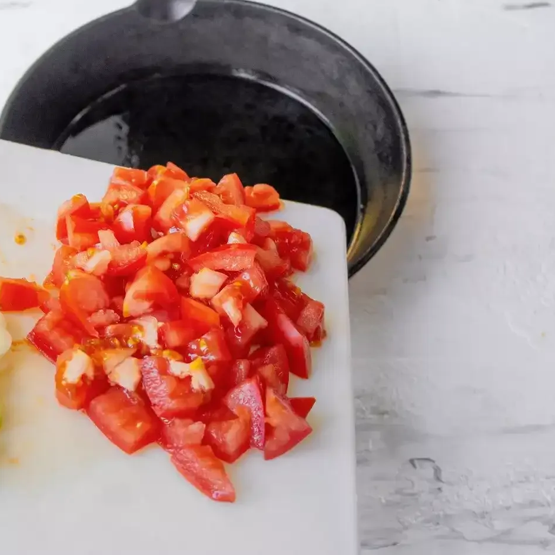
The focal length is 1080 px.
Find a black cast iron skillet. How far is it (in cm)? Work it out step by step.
Position in the image: (226, 106)
Edge pixels: (39, 60), (406, 148)
Apparent size = √((406 - 39)² + (148 - 60)²) = 377 px
Physical size ≈ 20.9 cm
Distance from the camera = focal length · physical size / apparent size = 1080 · 20.9 / 377 = 59.9 cm
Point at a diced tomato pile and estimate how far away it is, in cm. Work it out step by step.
Position in the image: (178, 319)
Edge pixels: (104, 198), (265, 457)
Apparent size = √((265 - 104)² + (457 - 198)²) = 305 px
Physical size ≈ 12.1 cm
Distance from the camera = focal length · physical size / apparent size = 1080 · 12.1 / 305 = 42.8 cm
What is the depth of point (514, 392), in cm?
52.4
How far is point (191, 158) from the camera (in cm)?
59.6
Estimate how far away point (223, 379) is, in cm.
42.4
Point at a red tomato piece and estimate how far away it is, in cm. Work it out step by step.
Position in the image: (123, 420)
Edge pixels: (93, 399), (152, 441)
Apparent size = √((152 - 93)² + (441 - 399)²) = 72 px
Physical size ≈ 2.8 cm
Distance from the camera = focal length · physical size / apparent size = 1080 · 2.8 / 72 = 42.0 cm
